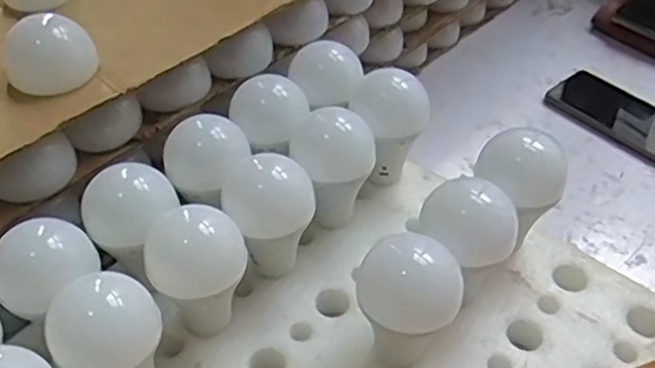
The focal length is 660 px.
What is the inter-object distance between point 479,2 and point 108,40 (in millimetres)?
518

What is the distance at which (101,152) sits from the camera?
0.51 m

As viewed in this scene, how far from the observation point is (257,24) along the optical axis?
0.57 m

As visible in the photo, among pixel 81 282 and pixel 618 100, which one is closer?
pixel 81 282

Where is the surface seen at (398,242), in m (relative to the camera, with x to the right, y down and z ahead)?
(0.045, 0.038, 0.424)

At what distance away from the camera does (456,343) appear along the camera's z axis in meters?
0.47

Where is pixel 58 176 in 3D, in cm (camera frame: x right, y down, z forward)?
(-19.8, -0.6, 48.5)

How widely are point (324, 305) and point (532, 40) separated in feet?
1.76

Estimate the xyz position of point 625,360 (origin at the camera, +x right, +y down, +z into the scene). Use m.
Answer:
(0.212, 0.126, 0.468)

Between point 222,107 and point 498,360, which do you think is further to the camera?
point 222,107

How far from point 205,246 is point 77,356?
4.03 inches

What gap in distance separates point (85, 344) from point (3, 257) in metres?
0.09

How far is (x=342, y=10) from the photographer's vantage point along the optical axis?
0.64 m

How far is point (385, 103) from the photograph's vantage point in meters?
0.53

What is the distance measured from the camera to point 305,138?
51.1cm

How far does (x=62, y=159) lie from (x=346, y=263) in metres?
0.23

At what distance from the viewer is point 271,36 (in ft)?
1.93

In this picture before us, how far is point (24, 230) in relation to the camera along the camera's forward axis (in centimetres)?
43.0

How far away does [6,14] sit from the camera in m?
0.57

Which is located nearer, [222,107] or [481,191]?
[481,191]

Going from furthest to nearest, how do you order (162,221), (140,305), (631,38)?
(631,38) > (162,221) > (140,305)

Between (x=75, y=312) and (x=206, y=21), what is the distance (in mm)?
268

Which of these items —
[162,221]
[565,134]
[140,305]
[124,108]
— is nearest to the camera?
[140,305]
